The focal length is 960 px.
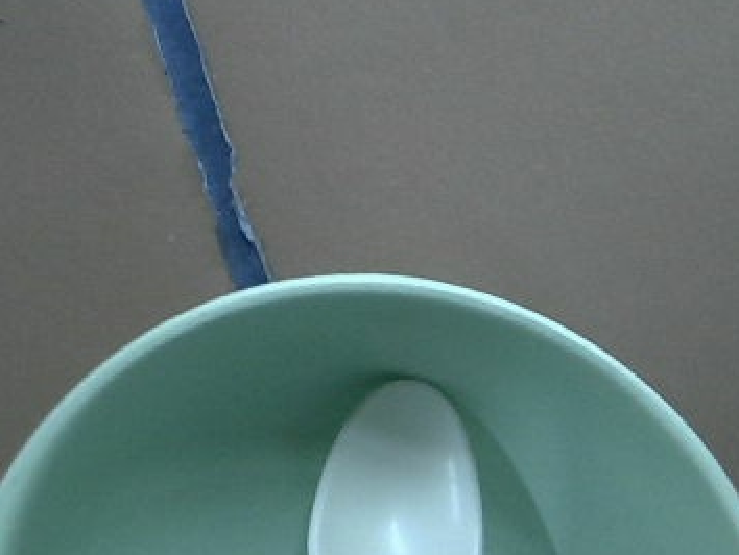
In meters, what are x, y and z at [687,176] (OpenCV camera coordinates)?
(0.069, -0.022, 0.219)

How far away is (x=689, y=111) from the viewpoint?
220mm

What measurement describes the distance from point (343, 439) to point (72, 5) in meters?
0.116

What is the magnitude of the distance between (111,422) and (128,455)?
0.015 meters

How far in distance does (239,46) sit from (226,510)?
0.102 m

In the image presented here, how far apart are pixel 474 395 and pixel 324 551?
42 mm

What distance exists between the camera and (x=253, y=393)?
191mm

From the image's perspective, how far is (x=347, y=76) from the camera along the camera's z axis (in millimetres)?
217

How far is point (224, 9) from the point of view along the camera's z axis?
0.216 m

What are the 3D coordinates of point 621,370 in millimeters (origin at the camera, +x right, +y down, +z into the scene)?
(42, 15, 168)

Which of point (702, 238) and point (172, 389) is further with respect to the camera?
point (702, 238)

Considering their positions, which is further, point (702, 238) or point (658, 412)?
point (702, 238)

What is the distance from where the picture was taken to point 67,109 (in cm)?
21.4

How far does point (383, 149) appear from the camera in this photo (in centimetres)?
21.6

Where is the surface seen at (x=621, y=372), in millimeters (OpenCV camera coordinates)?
(42, 16, 167)

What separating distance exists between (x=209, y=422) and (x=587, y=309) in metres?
0.086

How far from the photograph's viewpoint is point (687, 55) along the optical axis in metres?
0.220

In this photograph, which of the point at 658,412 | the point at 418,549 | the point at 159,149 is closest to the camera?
the point at 658,412

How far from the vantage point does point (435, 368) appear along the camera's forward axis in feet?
0.624

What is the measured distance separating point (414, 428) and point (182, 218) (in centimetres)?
6.9

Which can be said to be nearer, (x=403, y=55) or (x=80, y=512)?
(x=80, y=512)

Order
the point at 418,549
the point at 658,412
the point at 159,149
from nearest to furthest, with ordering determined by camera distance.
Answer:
the point at 658,412
the point at 418,549
the point at 159,149

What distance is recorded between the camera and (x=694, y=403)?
0.710 feet
